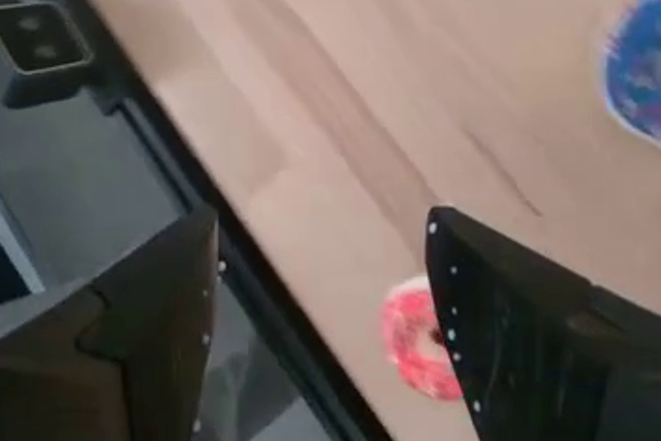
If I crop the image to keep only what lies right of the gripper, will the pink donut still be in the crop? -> yes
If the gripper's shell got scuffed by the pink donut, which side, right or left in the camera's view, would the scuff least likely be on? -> left
